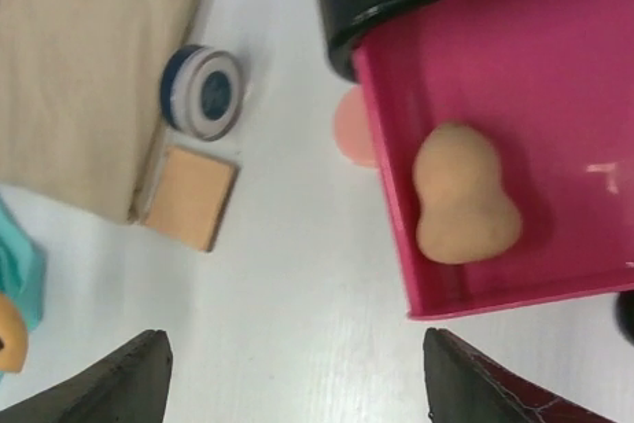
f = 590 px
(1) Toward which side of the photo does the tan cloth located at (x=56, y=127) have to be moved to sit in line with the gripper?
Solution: Right.
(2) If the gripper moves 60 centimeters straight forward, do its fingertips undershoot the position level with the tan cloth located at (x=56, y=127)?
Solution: No.
